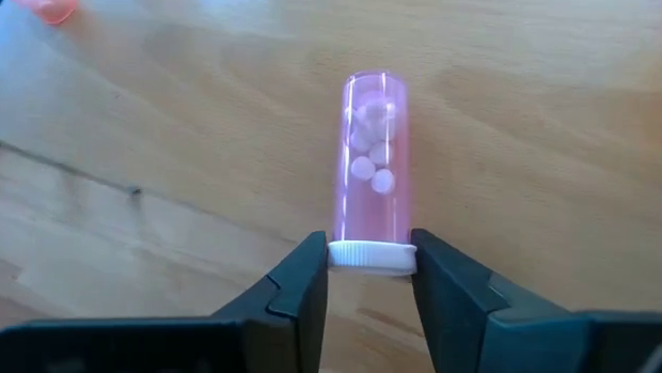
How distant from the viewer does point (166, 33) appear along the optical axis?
0.171 meters

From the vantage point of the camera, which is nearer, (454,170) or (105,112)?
(454,170)

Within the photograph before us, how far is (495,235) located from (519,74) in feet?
0.197

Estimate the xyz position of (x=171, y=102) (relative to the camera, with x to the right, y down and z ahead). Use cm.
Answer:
(-7.2, -3.8, 15.6)

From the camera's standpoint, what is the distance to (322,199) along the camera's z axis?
0.125m

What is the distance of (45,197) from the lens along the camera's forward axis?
14.05 inches

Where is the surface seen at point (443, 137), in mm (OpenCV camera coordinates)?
(40, -17, 121)

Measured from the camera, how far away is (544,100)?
11.7 centimetres

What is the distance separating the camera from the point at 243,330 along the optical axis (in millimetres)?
36

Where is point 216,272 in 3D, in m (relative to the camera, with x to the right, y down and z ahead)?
(-0.095, 0.070, 0.288)

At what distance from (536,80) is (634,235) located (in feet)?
0.192

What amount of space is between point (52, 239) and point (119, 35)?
260mm

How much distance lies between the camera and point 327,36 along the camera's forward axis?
0.484 feet

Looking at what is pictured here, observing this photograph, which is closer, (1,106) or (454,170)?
(454,170)

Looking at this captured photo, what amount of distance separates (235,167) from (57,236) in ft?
1.009

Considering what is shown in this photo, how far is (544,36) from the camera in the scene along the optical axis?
4.90 inches

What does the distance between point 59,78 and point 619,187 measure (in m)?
0.247

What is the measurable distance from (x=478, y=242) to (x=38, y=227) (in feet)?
1.354

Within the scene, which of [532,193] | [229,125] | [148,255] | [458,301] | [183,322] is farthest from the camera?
[148,255]

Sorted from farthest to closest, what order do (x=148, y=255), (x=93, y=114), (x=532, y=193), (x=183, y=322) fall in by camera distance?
(x=148, y=255)
(x=93, y=114)
(x=532, y=193)
(x=183, y=322)

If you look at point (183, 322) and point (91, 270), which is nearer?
point (183, 322)

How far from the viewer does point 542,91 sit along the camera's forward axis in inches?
4.66

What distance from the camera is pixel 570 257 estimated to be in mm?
101
